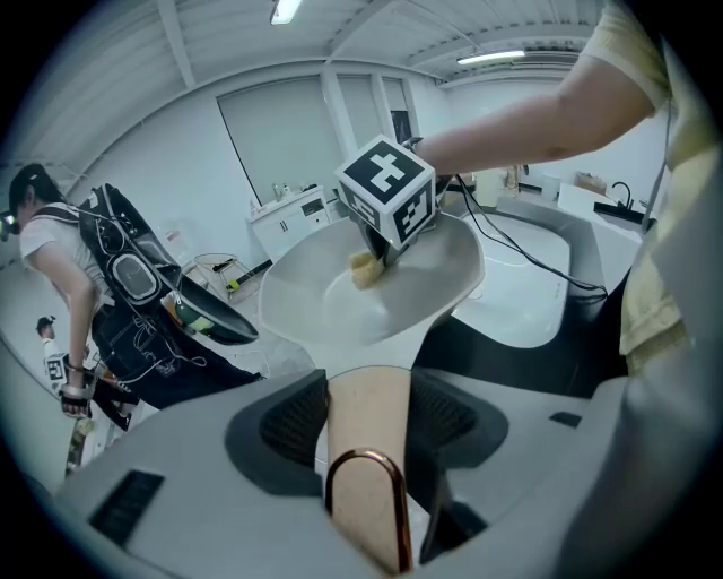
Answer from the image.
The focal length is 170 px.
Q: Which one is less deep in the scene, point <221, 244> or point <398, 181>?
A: Point <398, 181>, I think.
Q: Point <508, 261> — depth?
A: Its depth is about 30.5 cm.
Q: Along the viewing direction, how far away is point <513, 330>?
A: Its depth is about 19.7 cm.
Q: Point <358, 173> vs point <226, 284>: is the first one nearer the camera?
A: yes
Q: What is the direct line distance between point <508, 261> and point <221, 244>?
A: That's roughly 288.9 cm.
